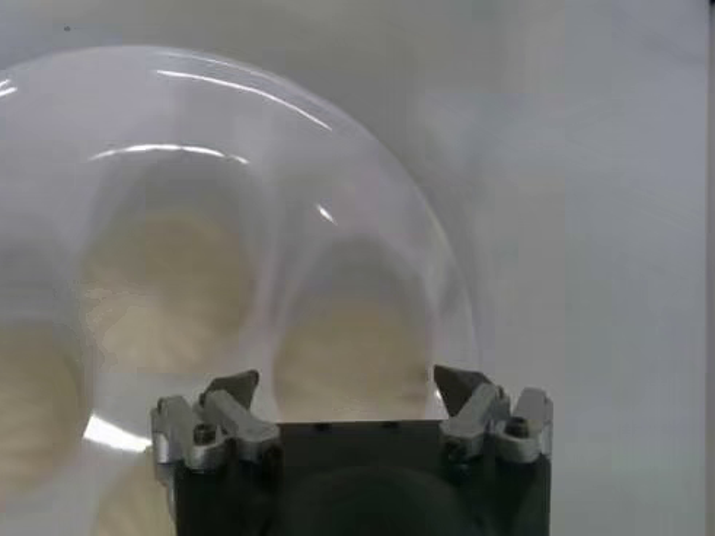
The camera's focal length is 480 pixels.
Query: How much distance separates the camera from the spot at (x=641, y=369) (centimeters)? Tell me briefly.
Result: Looking through the camera, the spot at (x=641, y=369) is about 30.6cm away.
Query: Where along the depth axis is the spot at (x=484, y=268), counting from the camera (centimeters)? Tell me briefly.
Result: The spot at (x=484, y=268) sits 28.8cm from the camera.
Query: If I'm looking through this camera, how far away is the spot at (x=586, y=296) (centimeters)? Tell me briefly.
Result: From the lens, the spot at (x=586, y=296) is about 30.1cm away.
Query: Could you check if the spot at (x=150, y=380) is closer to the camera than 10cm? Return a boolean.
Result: false
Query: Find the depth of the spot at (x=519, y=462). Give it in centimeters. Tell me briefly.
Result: Along the camera's viewing axis, the spot at (x=519, y=462) is 15.0cm out.
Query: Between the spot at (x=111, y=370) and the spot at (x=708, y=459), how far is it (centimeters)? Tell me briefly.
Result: Between the spot at (x=708, y=459) and the spot at (x=111, y=370), the distance is 36.2cm.
